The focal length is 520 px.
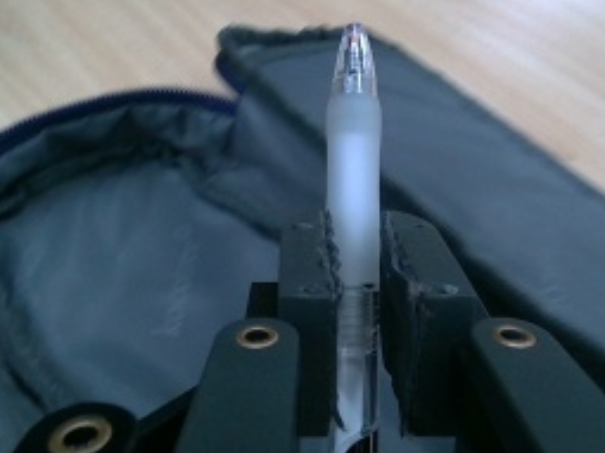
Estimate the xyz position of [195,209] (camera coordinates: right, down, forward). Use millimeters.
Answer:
(-40, -6, 194)

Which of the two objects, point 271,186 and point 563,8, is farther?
point 563,8

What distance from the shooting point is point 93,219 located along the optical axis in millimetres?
185

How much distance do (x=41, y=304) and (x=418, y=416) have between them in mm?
130

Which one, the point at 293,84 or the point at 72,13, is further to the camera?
the point at 72,13

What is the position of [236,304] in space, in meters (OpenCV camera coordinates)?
(-0.022, 0.026, 0.173)

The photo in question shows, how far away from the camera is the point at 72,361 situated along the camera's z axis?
153mm

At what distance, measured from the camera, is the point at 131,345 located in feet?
0.524

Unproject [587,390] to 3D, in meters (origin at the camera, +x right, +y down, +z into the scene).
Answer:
(0.034, 0.020, 0.060)

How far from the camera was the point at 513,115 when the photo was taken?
9.40 inches

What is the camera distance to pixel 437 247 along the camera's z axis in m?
0.090

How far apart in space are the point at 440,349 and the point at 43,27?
28.4cm

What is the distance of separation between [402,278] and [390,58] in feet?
0.562

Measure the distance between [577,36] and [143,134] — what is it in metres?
0.232

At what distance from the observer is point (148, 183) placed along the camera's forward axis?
198 mm

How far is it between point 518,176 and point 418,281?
0.120 meters

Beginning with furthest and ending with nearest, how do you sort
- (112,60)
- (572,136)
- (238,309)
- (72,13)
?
(72,13) > (112,60) > (572,136) > (238,309)

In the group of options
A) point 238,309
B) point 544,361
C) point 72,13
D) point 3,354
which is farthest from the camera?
point 72,13

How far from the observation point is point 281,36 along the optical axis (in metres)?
0.218

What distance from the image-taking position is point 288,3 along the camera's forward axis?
28.8cm

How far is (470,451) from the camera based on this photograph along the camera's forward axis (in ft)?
0.237

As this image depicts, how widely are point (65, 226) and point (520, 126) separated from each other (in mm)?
197

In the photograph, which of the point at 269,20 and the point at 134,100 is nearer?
the point at 134,100
